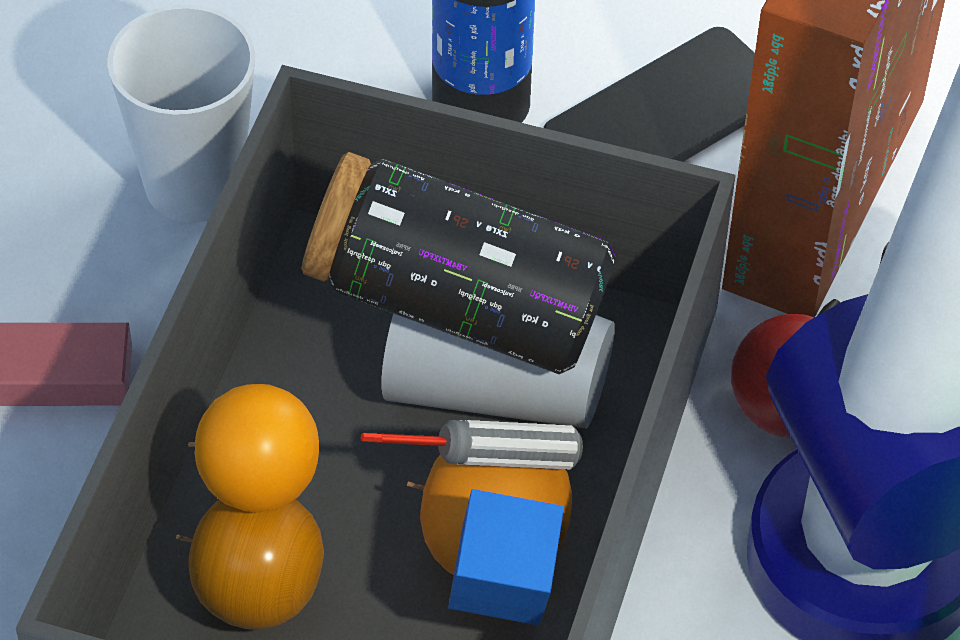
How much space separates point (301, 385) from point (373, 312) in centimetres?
6.5

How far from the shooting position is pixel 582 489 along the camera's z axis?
152.4cm

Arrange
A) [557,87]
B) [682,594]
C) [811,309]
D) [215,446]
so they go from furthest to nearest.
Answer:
[557,87], [811,309], [682,594], [215,446]

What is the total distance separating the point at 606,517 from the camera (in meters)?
1.513

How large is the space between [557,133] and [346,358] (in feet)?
0.585

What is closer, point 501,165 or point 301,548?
point 301,548

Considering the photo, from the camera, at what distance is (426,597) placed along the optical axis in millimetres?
1481

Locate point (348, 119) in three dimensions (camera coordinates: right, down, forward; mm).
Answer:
(-74, -112, 1560)

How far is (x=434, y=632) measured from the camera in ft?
4.817

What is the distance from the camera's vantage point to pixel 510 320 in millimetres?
1428

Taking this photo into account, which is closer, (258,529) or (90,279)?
(258,529)

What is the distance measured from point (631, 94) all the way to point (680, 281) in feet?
0.521

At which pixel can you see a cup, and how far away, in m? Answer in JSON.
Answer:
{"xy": [184, 77], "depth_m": 1.625}

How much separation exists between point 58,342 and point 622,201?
0.323 m

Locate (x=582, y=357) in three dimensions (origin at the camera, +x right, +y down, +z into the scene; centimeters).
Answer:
(5.5, 2.0, 148.9)

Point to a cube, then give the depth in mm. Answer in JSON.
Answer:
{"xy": [506, 557], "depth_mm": 1371}

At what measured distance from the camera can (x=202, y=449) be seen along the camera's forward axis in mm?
1397

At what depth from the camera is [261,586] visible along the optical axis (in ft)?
4.647

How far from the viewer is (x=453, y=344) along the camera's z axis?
149.2cm
